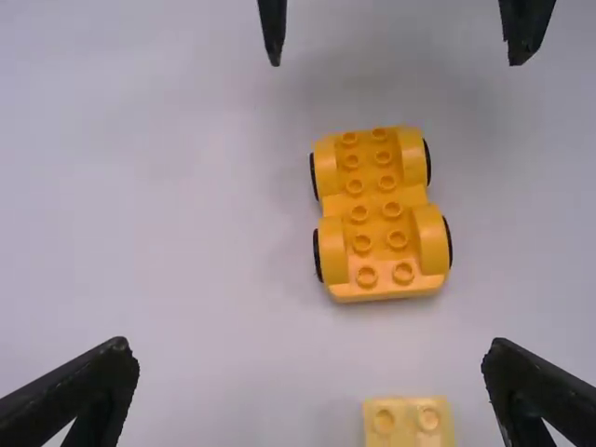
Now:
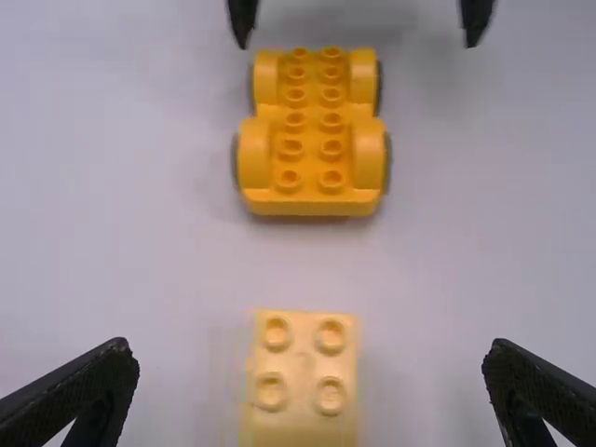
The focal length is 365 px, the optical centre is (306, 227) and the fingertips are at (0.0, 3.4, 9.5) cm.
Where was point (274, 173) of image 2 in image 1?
[352, 268]
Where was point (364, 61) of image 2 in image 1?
[412, 144]
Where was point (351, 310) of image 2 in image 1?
[438, 392]
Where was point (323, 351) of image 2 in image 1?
[425, 431]
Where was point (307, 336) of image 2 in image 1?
[410, 421]
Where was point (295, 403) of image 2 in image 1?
out of view
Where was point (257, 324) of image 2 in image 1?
[366, 417]
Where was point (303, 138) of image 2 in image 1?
[369, 230]
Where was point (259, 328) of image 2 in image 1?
[368, 420]
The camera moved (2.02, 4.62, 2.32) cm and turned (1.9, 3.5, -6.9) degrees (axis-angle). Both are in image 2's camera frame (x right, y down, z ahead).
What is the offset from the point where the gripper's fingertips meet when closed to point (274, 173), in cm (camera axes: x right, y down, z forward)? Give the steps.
Match in image 1: (352, 268)
Lens distortion: small
Without the rotation = (352, 268) rotated by (-1.9, -3.5, 6.9) degrees = (324, 284)
Disparity in y = 284 − 173 = 111 px
Pixels from centre = 284 − 227 = 57 px
Depth = (focal length × move down − pixels from centre × move ahead) / disparity = (365 × 4.62 − 57 × 2.32) / 111 = (1686.3 − 132.24) / 111 = 1554.06 / 111 = 14.0 cm
Right of the camera = (x − centre x) × depth / focal length = (274 − 306) × 14.0 / 365 = -1.2 cm
Down from the camera = (y − centre y) × depth / focal length = (173 − 227) × 14.0 / 365 = -2.1 cm
From the fingertips = (right, down, depth) − fingertips = (-1.2, -2.1, 14.0) − (0.0, 3.4, 9.5) = (-1.2, -5.5, 4.5) cm
Would the fingertips close on that exact spot? no
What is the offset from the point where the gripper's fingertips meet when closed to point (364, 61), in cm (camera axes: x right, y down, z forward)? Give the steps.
Match in image 1: (412, 144)
Lens distortion: small
Without the rotation = (412, 144) rotated by (-1.9, -3.5, 6.9) degrees = (396, 170)
Disparity in y = 170 − 61 = 109 px
Pixels from centre = 170 − 227 = -57 px
Depth = (focal length × move down − pixels from centre × move ahead) / disparity = (365 × 4.62 − (-57) × 2.32) / 109 = (1686.3 − (-132.24)) / 109 = 1818.54 / 109 = 16.7 cm
Right of the camera = (x − centre x) × depth / focal length = (364 − 306) × 16.7 / 365 = 2.7 cm
Down from the camera = (y − centre y) × depth / focal length = (61 − 227) × 16.7 / 365 = -7.6 cm
From the fingertips = (right, down, depth) − fingertips = (2.7, -7.6, 16.7) − (0.0, 3.4, 9.5) = (2.7, -11.0, 7.2) cm
Would the fingertips close on that exact spot? no
